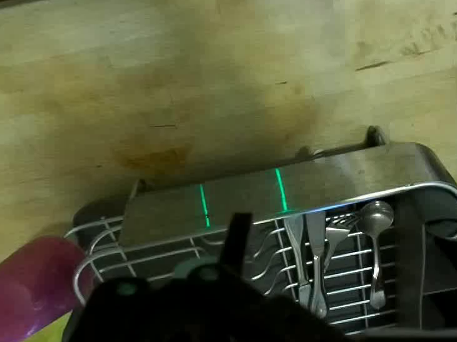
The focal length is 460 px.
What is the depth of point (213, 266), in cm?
11.7
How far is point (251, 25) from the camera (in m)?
0.401
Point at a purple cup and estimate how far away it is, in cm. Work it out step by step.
Position in the image: (22, 297)
Opposite edges: (7, 258), (49, 324)
Span in pixels = sqrt((49 - 7)^2 + (324 - 258)^2) = 78 px
Real span ≈ 6.4 cm
Depth = focal length * real span / span in pixels = 460 * 6.4 / 78 = 37.7 cm
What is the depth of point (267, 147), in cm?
47.8
